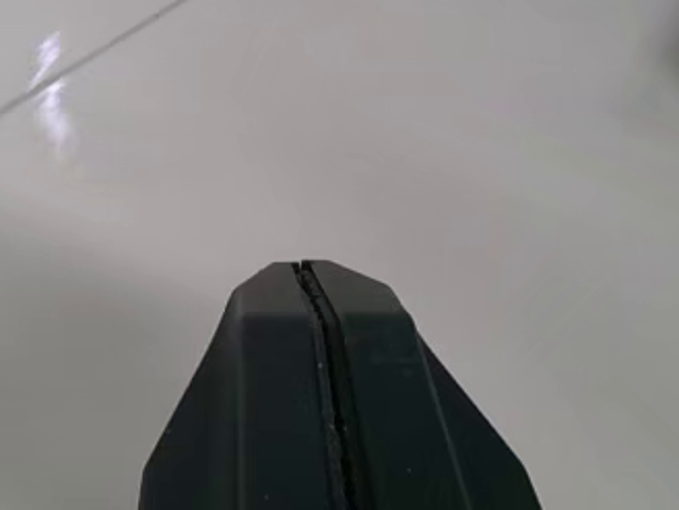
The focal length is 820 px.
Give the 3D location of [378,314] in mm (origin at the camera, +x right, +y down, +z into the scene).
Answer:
(3, 6, 78)

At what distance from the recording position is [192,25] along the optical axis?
0.771 feet

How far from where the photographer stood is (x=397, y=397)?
6.9 centimetres

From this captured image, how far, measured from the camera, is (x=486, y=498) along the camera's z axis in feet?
0.213

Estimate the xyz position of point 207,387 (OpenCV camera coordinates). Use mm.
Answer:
(-12, 12, 72)

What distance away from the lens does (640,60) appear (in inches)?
9.78

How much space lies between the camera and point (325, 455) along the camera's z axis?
0.064 meters

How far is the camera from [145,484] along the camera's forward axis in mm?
66

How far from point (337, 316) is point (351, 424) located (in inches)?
0.52

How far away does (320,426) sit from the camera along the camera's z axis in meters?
0.066

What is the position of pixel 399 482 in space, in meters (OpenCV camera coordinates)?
(0.004, 0.017, 0.063)

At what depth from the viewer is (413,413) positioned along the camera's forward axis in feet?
0.223

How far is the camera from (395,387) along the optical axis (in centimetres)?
7.0
